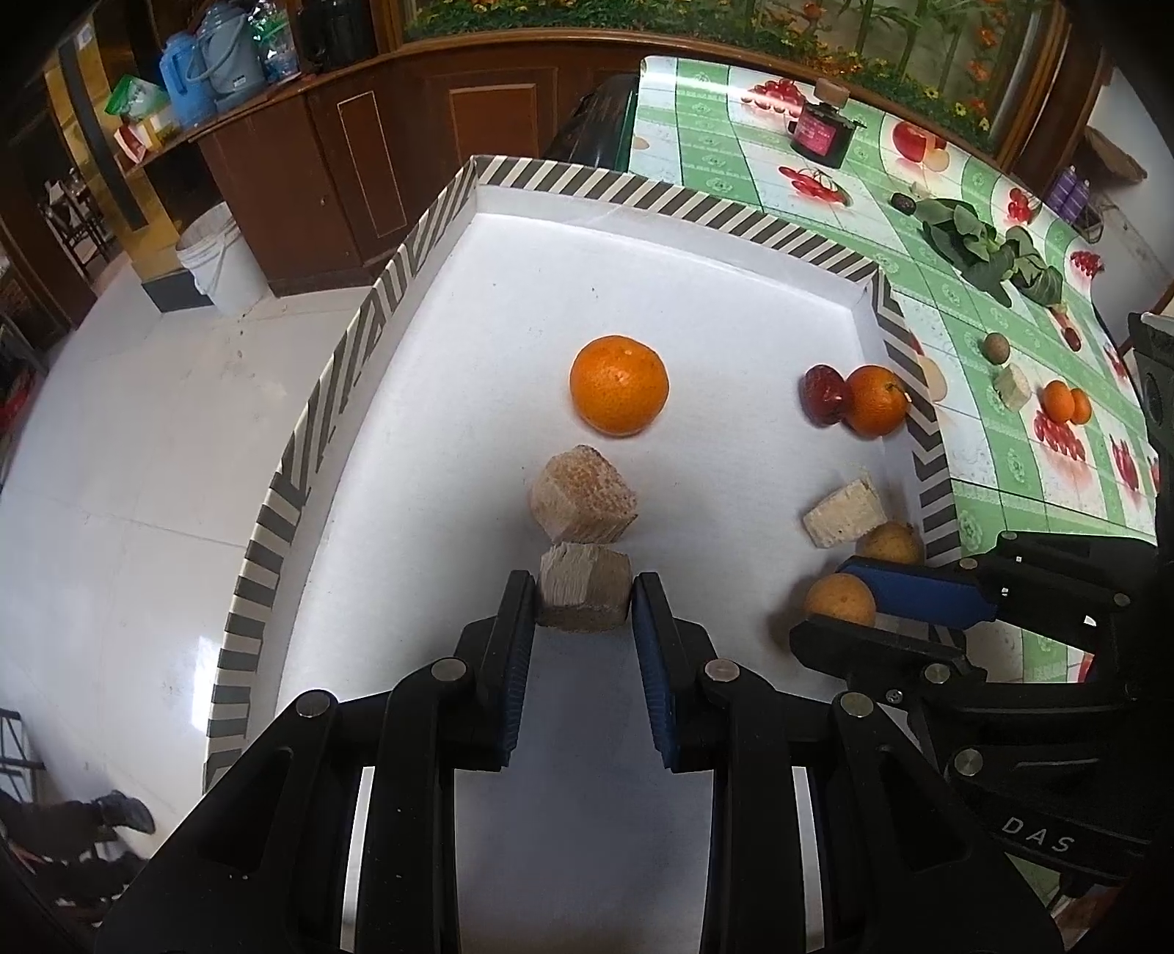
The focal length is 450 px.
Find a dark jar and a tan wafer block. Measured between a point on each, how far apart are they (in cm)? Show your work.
Dark jar: at (821, 128), depth ≈ 28.5 cm
Tan wafer block: at (585, 596), depth ≈ 10.7 cm
Offset in the image plane ≈ 42.7 cm
Depth offset = 28.5 − 10.7 = 17.8 cm
Distance = √(offset in the image plane² + depth offset²) = √(42.7² + 17.8²) = 46.3 cm
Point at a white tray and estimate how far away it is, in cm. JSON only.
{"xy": [660, 293], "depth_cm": 19.8}
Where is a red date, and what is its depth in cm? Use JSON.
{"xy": [823, 392], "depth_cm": 16.5}
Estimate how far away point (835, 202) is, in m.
0.284
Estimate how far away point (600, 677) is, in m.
0.129
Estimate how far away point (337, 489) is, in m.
0.140
